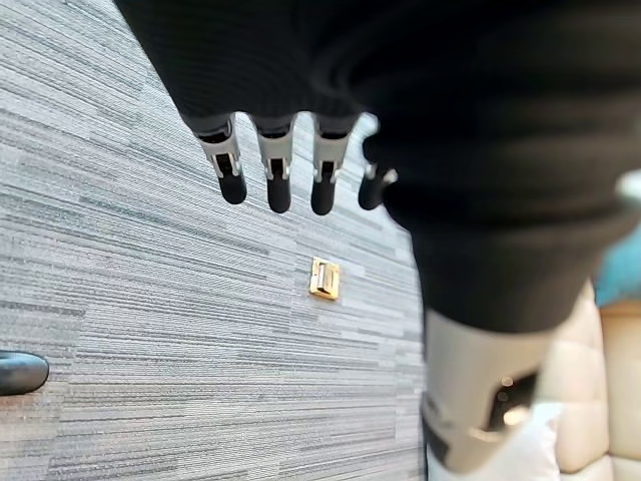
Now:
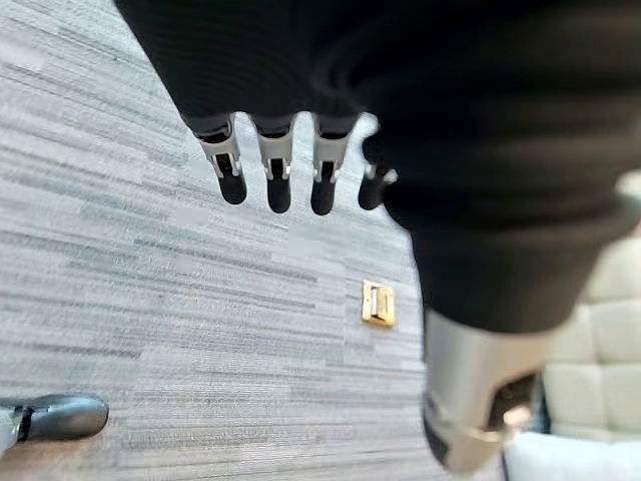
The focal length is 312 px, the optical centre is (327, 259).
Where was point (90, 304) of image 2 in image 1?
[31, 259]
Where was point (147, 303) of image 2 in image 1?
[93, 263]
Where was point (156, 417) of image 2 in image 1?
[101, 374]
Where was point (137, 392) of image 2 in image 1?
[81, 349]
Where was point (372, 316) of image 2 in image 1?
[318, 289]
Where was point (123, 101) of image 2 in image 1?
[72, 49]
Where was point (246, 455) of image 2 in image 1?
[191, 410]
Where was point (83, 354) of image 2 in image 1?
[23, 310]
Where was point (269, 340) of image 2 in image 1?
[219, 306]
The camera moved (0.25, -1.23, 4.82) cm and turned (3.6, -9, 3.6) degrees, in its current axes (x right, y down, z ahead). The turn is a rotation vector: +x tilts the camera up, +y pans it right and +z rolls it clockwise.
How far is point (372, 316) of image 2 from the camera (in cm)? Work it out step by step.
Same point in image 1: (318, 289)
Lens distortion: small
Corrected for the turn = (318, 289) rotated by (-3.6, 9, -3.6) degrees = (370, 308)
Shift in y = 308 - 316 = -8 px, too small to triangulate
Estimated depth ≈ 82.4 cm
